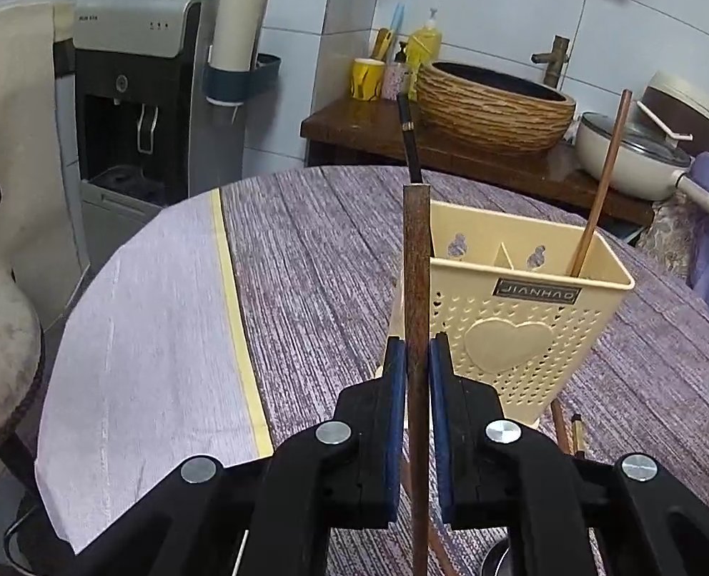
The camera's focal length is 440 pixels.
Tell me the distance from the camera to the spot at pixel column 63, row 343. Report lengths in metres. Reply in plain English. About 0.320 meters.
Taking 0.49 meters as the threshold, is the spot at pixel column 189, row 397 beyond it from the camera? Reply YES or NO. NO
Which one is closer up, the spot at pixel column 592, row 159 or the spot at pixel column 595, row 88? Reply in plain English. the spot at pixel column 592, row 159
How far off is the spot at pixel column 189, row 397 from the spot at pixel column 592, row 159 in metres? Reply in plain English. I'd say 0.879 meters.
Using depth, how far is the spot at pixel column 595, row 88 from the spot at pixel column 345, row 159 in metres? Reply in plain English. About 0.780 meters.
